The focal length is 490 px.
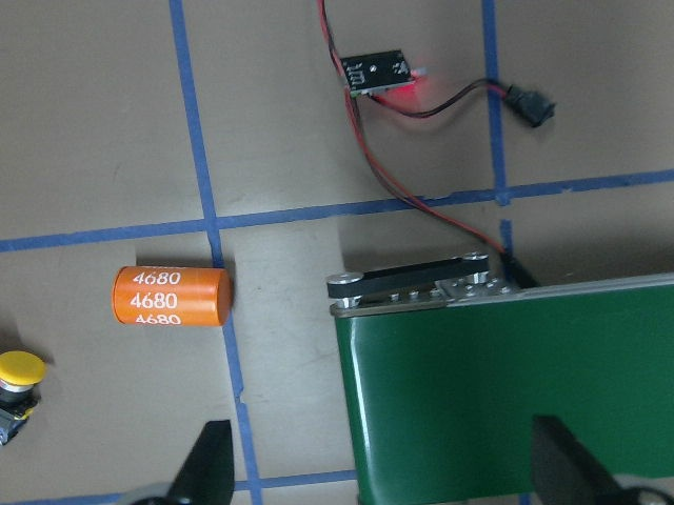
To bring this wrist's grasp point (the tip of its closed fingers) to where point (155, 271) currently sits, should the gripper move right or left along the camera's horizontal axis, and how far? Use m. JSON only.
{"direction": "left", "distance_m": 0.155}

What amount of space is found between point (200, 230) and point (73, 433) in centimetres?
22.0

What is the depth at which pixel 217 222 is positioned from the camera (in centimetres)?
40.4

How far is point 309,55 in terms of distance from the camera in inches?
15.01

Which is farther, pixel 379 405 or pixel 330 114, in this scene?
pixel 330 114

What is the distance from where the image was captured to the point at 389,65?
0.370 meters

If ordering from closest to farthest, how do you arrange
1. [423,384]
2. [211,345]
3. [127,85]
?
[423,384] < [127,85] < [211,345]

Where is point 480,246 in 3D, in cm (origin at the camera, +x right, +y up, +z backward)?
(11.7, 0.6, -40.5)

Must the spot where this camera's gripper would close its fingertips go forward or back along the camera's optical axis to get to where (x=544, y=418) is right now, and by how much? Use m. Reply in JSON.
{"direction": "back", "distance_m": 0.020}

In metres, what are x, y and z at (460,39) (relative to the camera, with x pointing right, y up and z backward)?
(0.094, 0.167, -0.379)

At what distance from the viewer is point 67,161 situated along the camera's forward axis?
15.60 inches

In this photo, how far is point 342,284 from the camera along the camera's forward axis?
13.40 inches

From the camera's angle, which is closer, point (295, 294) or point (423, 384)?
point (423, 384)

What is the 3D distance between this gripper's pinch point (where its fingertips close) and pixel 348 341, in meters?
0.182

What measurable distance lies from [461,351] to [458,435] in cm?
6.2

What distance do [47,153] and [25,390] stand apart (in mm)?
197

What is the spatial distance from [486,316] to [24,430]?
1.348 ft

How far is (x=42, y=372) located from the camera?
0.411 m

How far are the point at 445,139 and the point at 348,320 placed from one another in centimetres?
16.7

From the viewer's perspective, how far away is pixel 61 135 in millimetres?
393

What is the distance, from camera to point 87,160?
0.396 meters

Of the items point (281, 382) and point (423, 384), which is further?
point (281, 382)

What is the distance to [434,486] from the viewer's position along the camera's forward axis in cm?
35.5

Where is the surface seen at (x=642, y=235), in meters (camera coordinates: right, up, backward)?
(0.251, 0.016, -0.403)

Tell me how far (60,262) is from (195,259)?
0.373 ft

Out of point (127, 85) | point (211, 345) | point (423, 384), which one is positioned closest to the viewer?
point (423, 384)

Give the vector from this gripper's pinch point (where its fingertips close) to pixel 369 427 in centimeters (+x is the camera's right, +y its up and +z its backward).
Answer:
(0.8, -6.6, -18.8)
